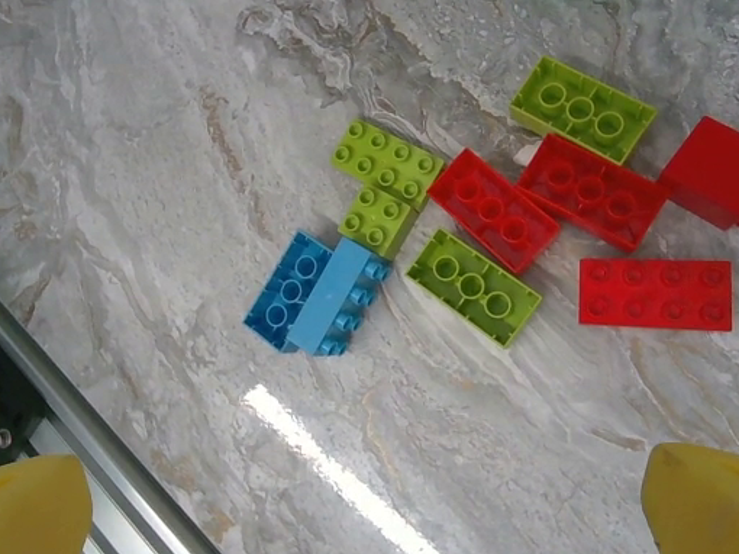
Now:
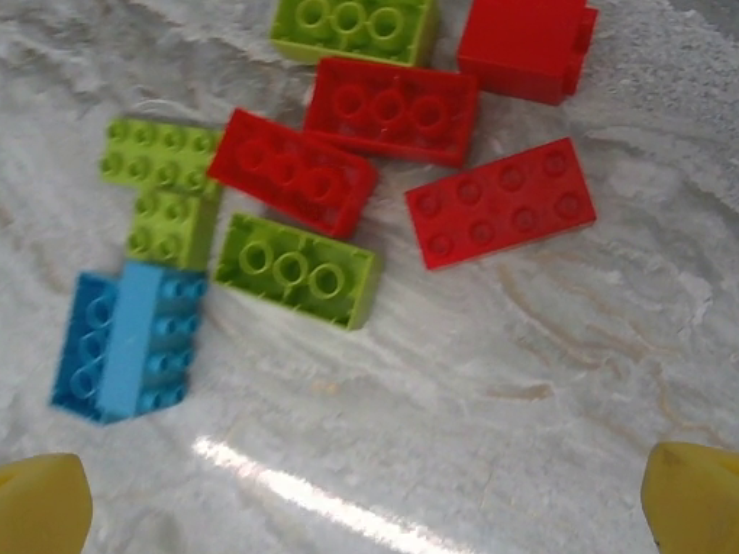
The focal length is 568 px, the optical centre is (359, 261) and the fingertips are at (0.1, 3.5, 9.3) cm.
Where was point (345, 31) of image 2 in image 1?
[574, 119]
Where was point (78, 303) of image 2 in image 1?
[288, 253]
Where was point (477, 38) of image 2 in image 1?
[683, 163]
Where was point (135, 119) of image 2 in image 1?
[370, 124]
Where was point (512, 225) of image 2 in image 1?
[661, 312]
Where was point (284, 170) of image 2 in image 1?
[490, 209]
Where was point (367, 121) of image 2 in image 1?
[569, 194]
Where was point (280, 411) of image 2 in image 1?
[417, 388]
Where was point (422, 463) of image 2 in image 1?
[520, 466]
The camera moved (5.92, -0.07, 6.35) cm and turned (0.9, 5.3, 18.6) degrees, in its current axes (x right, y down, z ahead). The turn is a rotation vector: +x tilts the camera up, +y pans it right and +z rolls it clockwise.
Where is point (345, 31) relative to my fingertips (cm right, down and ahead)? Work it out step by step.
In image 1: (574, 119)
Lens distortion: small
Corrected for the turn = (574, 119) rotated by (-0.9, -5.3, -18.6) degrees = (463, 81)
Shift in x = 463 - 345 = 118 px
Pixels from centre = 463 - 359 = 104 px
Depth = (focal length * move right - pixels from centre * move ahead) / shift = (568 * 5.92 - 104 * 6.35) / 118 = (3362.56 - 660.4) / 118 = 2702.16 / 118 = 22.9 cm
Right of the camera = (x - centre x) * depth / focal length = (345 - 359) * 22.9 / 568 = -0.6 cm
Down from the camera = (y - centre y) * depth / focal length = (31 - 261) * 22.9 / 568 = -9.3 cm
From the fingertips = (right, down, depth) - fingertips = (-0.6, -9.3, 22.9) - (0.1, 3.5, 9.3) = (-0.7, -12.8, 13.6) cm
Would the fingertips close on that exact spot? no
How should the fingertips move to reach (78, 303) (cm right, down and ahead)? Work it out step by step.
In image 1: (288, 253)
Lens distortion: small
Corrected for the turn = (288, 253) rotated by (-0.9, -5.3, -18.6) degrees = (237, 294)
Shift in x = 237 - 78 = 159 px
Pixels from centre = 237 - 359 = -122 px
Depth = (focal length * move right - pixels from centre * move ahead) / shift = (568 * 5.92 - (-122) * 6.35) / 159 = (3362.56 - (-774.7)) / 159 = 4137.26 / 159 = 26.0 cm
Right of the camera = (x - centre x) * depth / focal length = (78 - 359) * 26.0 / 568 = -12.9 cm
Down from the camera = (y - centre y) * depth / focal length = (303 - 261) * 26.0 / 568 = 1.9 cm
From the fingertips = (right, down, depth) - fingertips = (-12.9, 1.9, 26.0) - (0.1, 3.5, 9.3) = (-13.0, -1.6, 16.7) cm
Would the fingertips close on that exact spot? no
